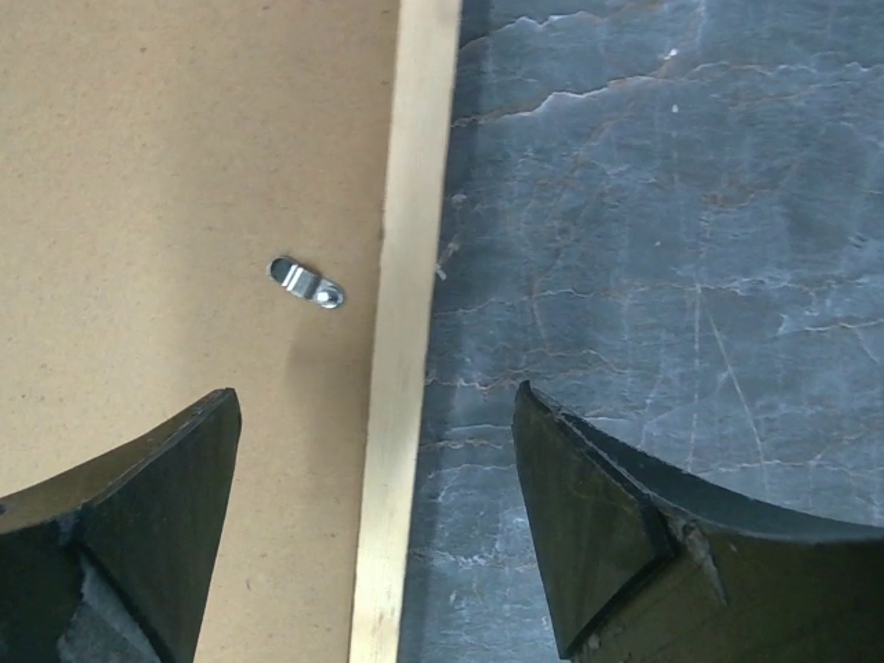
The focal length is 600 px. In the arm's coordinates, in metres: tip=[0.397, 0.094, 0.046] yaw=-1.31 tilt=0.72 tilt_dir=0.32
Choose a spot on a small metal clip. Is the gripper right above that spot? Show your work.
Small metal clip: pixel (304, 283)
Spot straight below the gripper: (381, 369)
Offset right in the image ~ -0.023 m
Offset up in the image ~ 0.026 m
Image right, in the arm's axes = (cos(yaw), sin(yaw)) = (cos(-1.31), sin(-1.31)) = (0.258, -0.966)
Image up, in the arm's axes = (-sin(yaw), cos(yaw)) = (0.966, 0.258)
Move = offset right * image right + offset up * image up = -0.023 * (0.258, -0.966) + 0.026 * (0.966, 0.258) = (0.019, 0.029) m
Goal = tip + move = (0.397, 0.094) + (0.019, 0.029) = (0.416, 0.123) m
Distance to move = sqrt(0.019**2 + 0.029**2) = 0.035 m
Lined up (within 0.02 m)? 0.035 >= 0.02, so no
